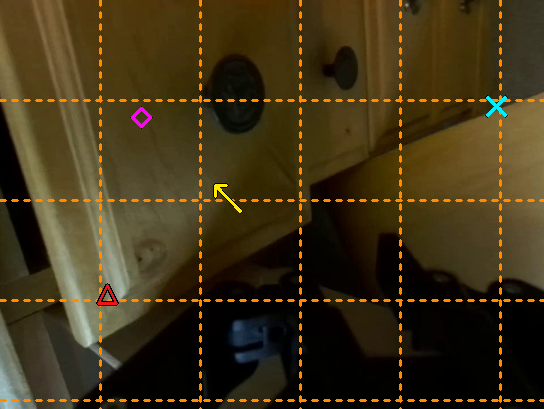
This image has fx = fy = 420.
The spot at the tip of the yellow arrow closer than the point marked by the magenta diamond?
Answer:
no
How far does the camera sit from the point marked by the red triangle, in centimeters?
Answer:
17.1
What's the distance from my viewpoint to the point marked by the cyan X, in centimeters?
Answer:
67.7
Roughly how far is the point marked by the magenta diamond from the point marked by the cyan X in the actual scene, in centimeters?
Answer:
67.3
